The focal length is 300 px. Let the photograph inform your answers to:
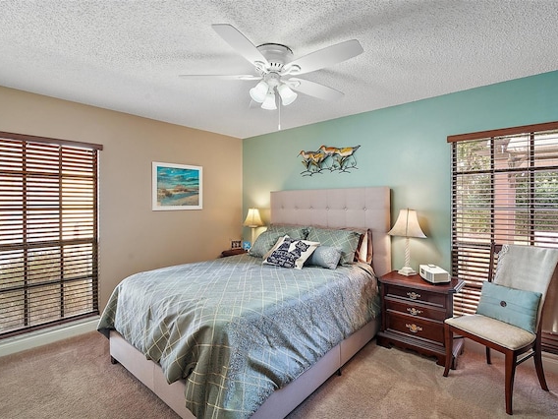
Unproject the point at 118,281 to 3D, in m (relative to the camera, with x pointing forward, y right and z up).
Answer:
(3.63, -1.91, -0.86)

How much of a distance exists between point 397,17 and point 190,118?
2.79 m

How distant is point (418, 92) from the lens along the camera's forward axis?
116 inches

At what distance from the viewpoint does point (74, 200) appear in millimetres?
3329

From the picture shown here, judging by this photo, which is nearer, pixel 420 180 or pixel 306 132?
pixel 420 180

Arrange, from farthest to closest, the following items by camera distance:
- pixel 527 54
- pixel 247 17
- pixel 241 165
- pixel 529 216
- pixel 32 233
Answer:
pixel 241 165, pixel 32 233, pixel 529 216, pixel 527 54, pixel 247 17

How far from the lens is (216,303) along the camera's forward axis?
1.97 m

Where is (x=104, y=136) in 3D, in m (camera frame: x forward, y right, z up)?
(3.48, -1.99, 0.84)

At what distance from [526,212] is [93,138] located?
4381 mm

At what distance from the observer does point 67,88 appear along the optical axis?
2876 mm

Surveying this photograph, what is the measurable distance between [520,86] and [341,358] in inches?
111

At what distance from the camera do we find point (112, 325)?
2626 mm

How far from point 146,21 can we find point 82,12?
1.13 ft

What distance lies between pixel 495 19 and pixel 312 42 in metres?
1.09

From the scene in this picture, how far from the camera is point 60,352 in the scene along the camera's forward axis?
2917mm

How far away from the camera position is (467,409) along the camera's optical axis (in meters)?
2.02

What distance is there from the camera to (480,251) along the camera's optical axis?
282 cm

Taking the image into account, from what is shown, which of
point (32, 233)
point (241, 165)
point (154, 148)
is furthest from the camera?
point (241, 165)

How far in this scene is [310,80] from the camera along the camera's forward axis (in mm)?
2683

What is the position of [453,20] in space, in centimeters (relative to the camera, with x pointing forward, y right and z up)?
(178, 105, 114)

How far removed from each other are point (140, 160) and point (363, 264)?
294 cm

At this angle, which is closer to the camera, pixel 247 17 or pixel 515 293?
pixel 247 17
